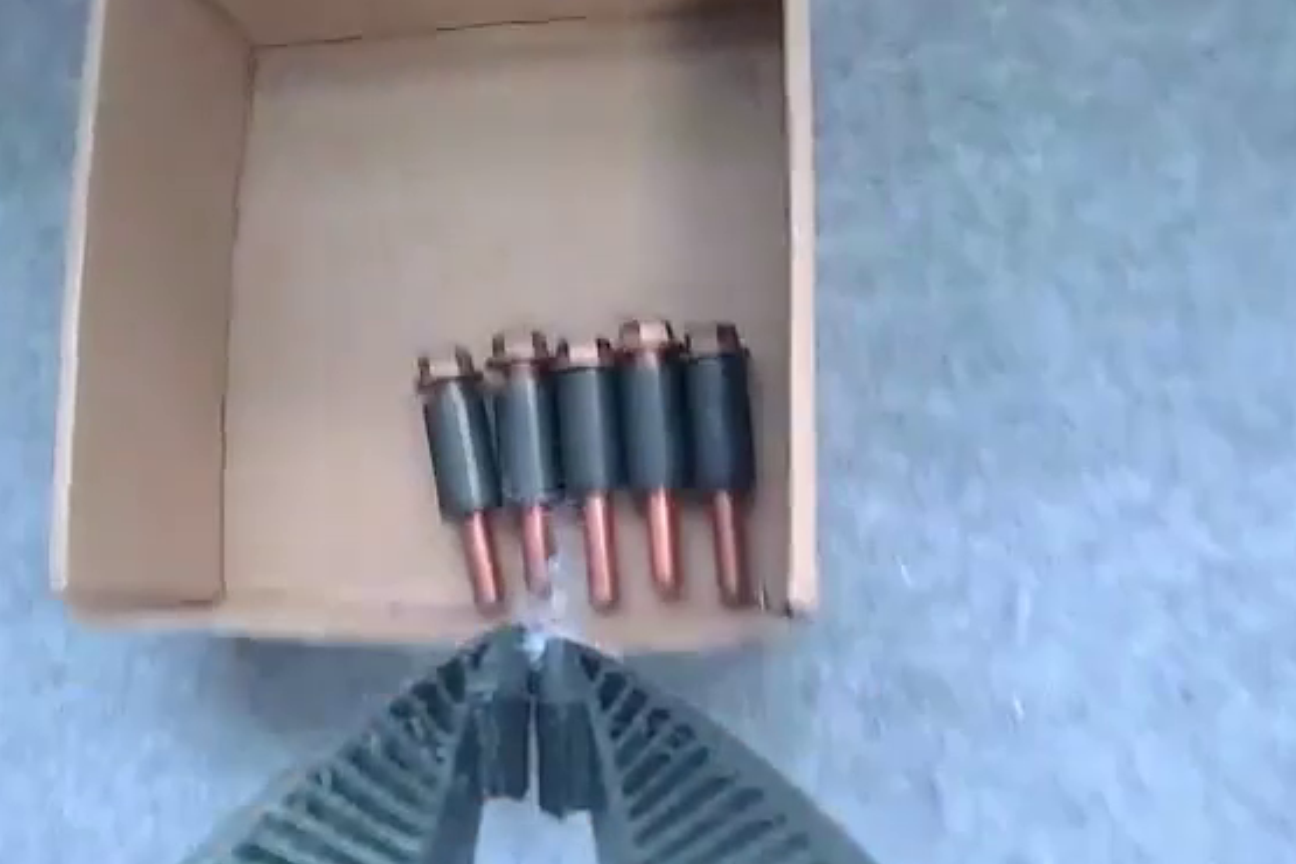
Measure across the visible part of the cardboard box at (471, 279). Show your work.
Physical size ≈ 18.3 cm
Edge pixels: (71, 279), (811, 279)
Apparent size = 811 − 71 = 740 px
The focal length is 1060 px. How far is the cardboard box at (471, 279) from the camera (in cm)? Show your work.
Depth = focal length × physical size / apparent size = 1060 × 18.3 / 740 = 26.2 cm
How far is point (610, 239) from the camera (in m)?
0.319
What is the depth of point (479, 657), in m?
0.119
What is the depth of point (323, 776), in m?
0.099
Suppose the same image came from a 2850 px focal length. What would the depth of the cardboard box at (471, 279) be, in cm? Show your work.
Depth = focal length × physical size / apparent size = 2850 × 18.3 / 740 = 70.5 cm
